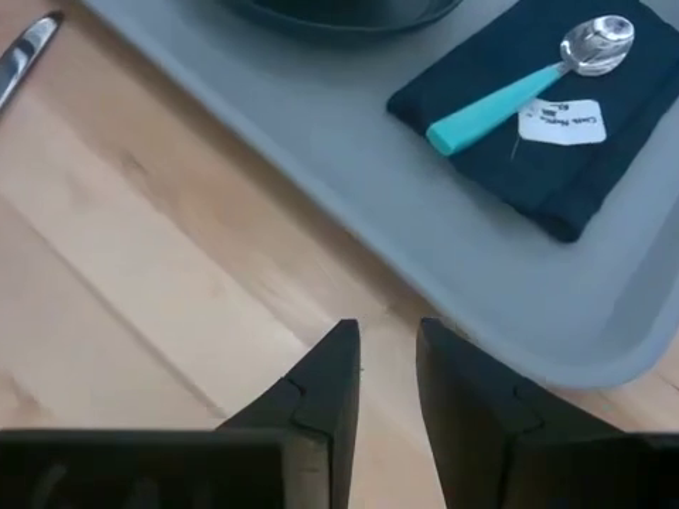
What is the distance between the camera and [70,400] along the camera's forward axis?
0.590 feet

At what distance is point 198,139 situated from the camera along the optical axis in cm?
24.0

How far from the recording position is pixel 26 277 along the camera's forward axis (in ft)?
0.646

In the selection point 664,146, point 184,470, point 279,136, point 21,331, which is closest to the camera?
point 184,470

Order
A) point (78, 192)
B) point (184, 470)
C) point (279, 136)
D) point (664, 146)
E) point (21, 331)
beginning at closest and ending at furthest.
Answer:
1. point (184, 470)
2. point (21, 331)
3. point (78, 192)
4. point (279, 136)
5. point (664, 146)

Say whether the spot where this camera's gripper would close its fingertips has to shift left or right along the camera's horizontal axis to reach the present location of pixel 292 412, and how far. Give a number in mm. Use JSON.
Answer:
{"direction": "left", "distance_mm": 18}

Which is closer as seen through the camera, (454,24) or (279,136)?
(279,136)

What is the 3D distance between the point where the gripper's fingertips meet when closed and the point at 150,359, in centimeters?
12.5

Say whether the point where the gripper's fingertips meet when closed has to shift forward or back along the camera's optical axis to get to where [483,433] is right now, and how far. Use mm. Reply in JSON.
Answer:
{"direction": "back", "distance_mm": 42}

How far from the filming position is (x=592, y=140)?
27.1 cm

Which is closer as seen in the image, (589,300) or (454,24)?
(589,300)

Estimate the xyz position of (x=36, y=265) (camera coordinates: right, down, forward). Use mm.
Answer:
(-132, 5, 199)

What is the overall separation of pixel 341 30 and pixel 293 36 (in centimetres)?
3.2

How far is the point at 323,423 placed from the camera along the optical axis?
0.060m

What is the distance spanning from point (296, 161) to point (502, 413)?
181 mm

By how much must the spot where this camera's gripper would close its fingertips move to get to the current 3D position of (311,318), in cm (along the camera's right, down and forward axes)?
(-2.4, 1.0, 10.1)

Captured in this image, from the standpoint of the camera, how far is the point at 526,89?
0.891 ft

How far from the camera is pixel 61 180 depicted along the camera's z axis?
0.218m

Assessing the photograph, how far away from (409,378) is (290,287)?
68 mm

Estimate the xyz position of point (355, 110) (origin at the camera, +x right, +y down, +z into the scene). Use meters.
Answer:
(0.009, -0.082, 0.264)

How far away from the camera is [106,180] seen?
222 mm

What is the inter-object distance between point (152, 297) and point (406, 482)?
0.134m

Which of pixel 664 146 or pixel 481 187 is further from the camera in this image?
pixel 664 146

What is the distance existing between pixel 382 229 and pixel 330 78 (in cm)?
10.3

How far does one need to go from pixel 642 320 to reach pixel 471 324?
94 mm

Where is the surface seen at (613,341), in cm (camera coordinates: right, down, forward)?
(13.2, 4.2, 21.8)

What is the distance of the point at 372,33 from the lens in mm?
257
